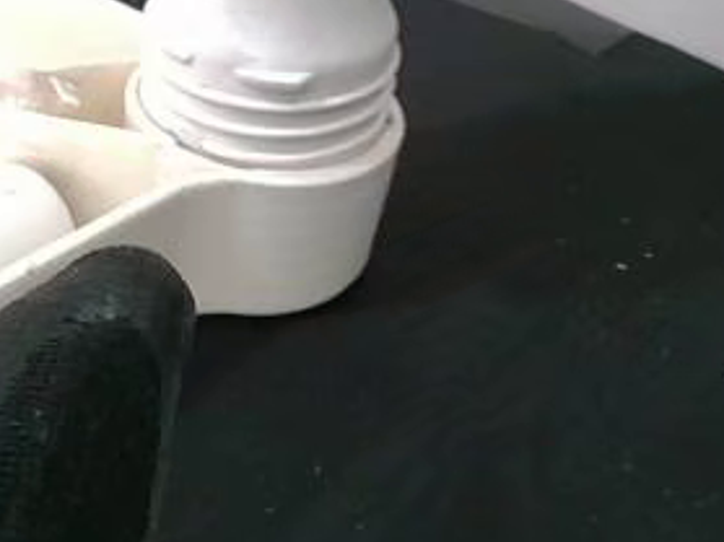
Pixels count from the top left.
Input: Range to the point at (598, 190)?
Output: 0.295 m
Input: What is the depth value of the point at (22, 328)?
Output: 0.083 m
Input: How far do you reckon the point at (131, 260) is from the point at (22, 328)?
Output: 0.018 m
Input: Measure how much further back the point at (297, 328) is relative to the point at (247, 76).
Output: 0.043 m
